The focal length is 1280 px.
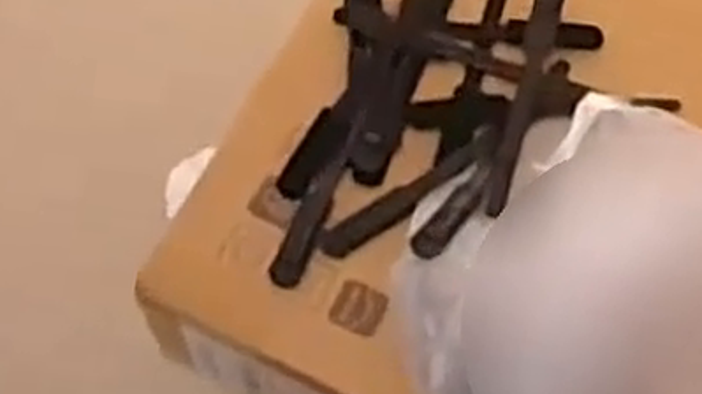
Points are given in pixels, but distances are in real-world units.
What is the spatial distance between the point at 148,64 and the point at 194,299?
1.662ft

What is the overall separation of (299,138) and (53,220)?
50.2 centimetres

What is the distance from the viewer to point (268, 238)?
0.685 metres

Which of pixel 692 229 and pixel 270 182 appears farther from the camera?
pixel 270 182

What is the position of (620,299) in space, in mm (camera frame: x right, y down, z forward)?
(123, 47, 576)

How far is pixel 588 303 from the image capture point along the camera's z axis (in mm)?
579

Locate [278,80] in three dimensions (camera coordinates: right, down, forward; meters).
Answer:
(-0.040, -0.065, 0.721)

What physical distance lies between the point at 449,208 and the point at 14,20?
59.3 cm

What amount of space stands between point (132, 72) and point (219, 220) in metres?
0.484

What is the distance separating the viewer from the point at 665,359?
57.8 centimetres

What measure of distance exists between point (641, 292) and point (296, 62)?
0.820 feet

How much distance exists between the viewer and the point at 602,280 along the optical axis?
57.8 cm

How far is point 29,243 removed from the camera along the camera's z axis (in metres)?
1.141

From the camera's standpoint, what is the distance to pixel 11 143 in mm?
1137

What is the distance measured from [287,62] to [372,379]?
0.620ft

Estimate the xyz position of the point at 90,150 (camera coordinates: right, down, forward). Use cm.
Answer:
(-22.8, -4.1, 114.9)

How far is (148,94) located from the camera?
114.5cm

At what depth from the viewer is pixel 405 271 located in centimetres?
67.1

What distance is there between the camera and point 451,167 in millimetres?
698

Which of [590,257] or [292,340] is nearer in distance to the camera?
[590,257]

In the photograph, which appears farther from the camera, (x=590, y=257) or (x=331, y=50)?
(x=331, y=50)
